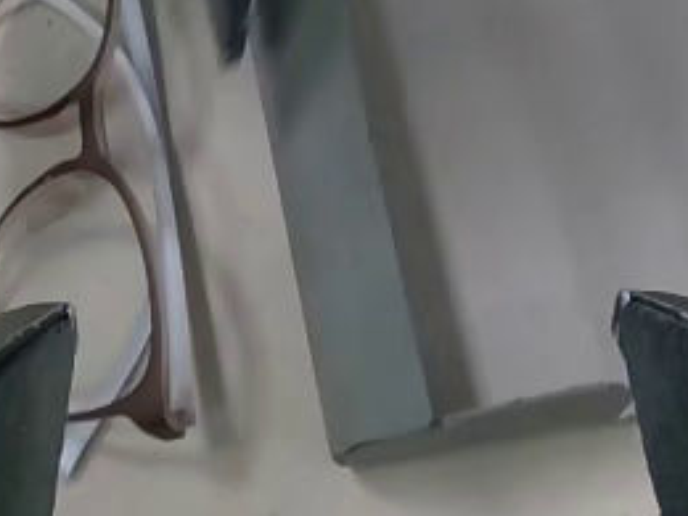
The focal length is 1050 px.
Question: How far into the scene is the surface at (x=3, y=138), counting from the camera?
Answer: about 22.5 centimeters

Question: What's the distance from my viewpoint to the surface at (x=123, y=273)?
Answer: about 21.5 centimeters

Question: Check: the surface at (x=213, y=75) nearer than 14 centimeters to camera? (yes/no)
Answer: no

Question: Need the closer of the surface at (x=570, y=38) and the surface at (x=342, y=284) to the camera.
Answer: the surface at (x=342, y=284)

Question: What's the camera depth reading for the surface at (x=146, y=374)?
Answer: about 20.6 centimeters

